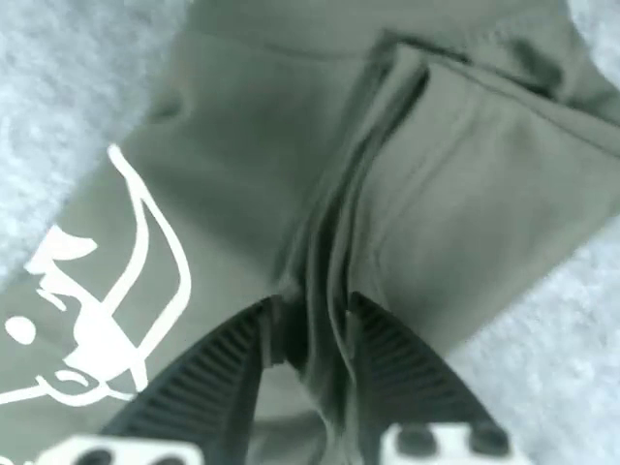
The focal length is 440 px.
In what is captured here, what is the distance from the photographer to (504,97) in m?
0.120

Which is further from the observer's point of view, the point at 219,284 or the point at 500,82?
the point at 219,284

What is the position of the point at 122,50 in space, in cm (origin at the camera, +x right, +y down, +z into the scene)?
(-5.9, -5.8, 13.8)

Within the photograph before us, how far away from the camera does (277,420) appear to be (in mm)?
163

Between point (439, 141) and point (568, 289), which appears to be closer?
point (439, 141)

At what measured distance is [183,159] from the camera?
133 mm

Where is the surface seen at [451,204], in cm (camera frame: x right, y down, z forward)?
(4.3, -0.9, 13.2)

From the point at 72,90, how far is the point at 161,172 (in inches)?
1.68

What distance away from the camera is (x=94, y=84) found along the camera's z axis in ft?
0.465

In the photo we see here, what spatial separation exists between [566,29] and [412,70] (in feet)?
0.138

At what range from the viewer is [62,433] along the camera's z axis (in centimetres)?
18.4

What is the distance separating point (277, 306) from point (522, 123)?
0.088m

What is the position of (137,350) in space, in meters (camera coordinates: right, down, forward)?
(-0.062, 0.042, 0.158)

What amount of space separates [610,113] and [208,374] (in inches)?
4.95

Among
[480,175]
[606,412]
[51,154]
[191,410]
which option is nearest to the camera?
[191,410]

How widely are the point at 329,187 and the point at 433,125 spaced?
35mm

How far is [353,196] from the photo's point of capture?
0.435ft

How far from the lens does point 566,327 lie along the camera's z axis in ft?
0.529

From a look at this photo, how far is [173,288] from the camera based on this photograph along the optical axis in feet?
0.488

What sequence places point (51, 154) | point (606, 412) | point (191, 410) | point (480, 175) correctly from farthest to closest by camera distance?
point (606, 412) → point (51, 154) → point (480, 175) → point (191, 410)

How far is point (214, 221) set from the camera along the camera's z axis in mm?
138

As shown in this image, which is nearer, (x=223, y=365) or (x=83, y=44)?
(x=223, y=365)

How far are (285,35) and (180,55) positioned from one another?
0.032 m
